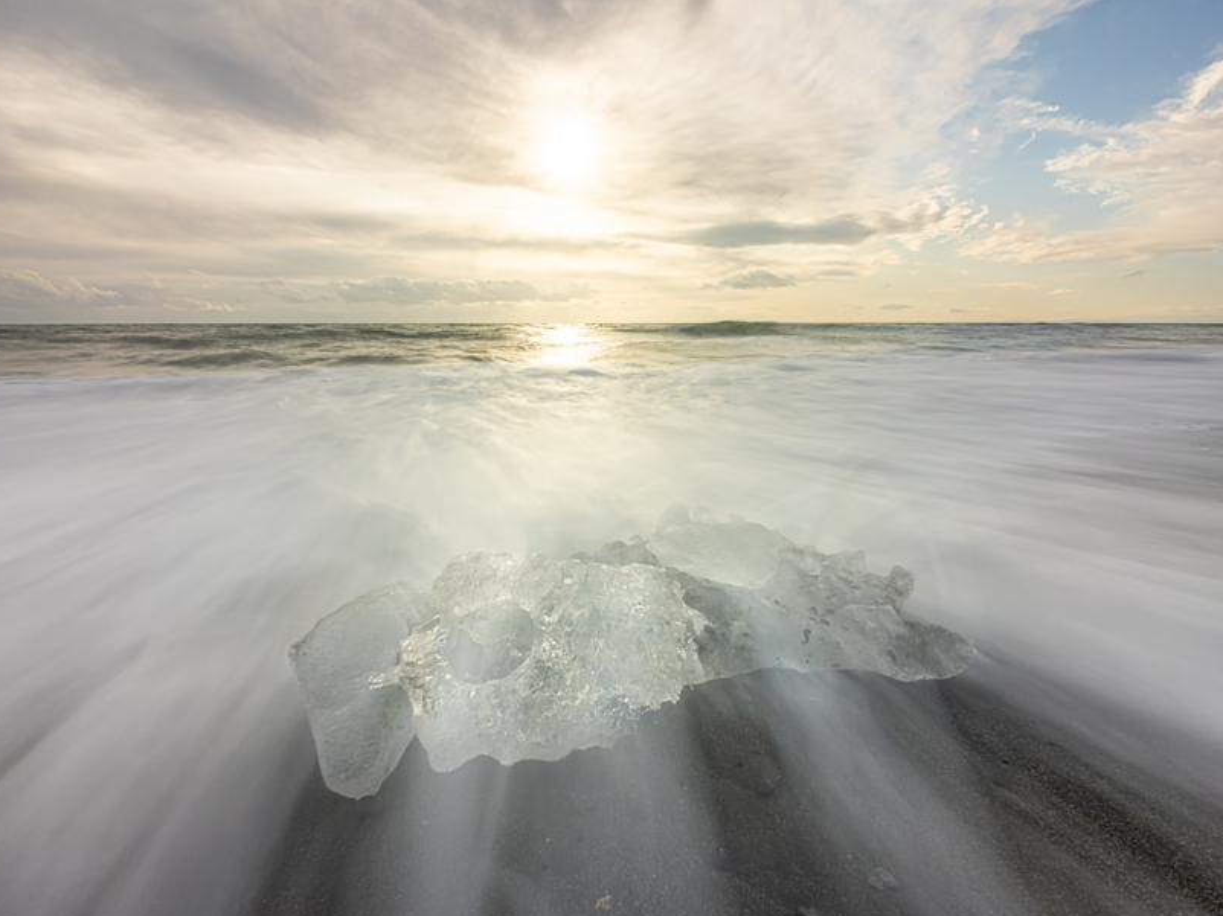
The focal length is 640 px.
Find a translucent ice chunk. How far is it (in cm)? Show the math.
Location: (592, 643)
Endpoints: (307, 695), (911, 587)
Size in the image = √((911 - 307)² + (695 - 587)²) = 614 px
Actual size ≈ 75.0 cm
Distance = focal length · actual size / size in the image = 640 · 75.0 / 614 = 78.2 cm
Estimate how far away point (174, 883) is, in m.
0.563
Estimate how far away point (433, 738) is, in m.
0.665
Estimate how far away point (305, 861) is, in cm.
57.6
